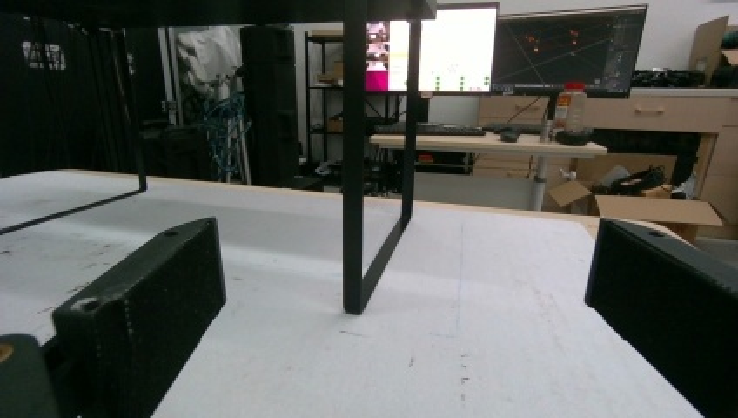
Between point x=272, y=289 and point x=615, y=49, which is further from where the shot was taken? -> point x=615, y=49
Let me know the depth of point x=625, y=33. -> 133 cm
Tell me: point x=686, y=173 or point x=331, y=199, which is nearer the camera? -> point x=331, y=199
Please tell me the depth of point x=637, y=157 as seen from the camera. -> 212 cm
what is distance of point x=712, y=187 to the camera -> 202 cm
